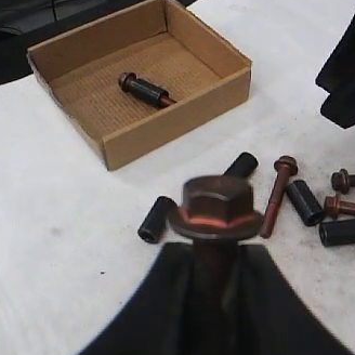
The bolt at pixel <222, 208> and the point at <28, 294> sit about 0.310 meters from each other.
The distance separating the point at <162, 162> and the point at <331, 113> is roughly 0.187 meters.
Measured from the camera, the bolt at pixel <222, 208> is 0.106 meters away.
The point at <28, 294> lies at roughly 0.386 meters from the camera.
